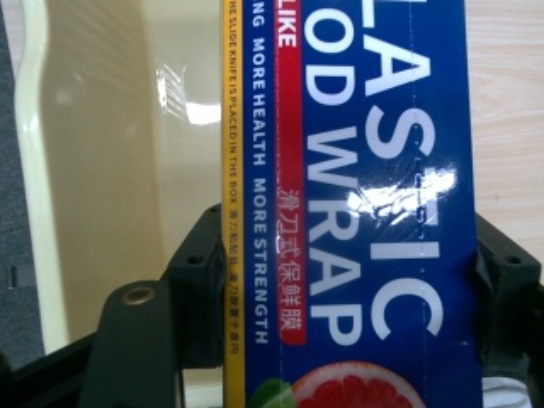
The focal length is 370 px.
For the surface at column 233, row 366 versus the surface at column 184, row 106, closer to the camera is the surface at column 233, row 366.
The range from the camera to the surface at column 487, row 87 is 13 inches.
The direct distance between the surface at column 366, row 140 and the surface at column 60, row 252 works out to 6 inches.
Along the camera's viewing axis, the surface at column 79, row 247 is 7 inches out.
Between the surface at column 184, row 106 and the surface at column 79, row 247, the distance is 6 inches.
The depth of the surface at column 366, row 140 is 3 inches.
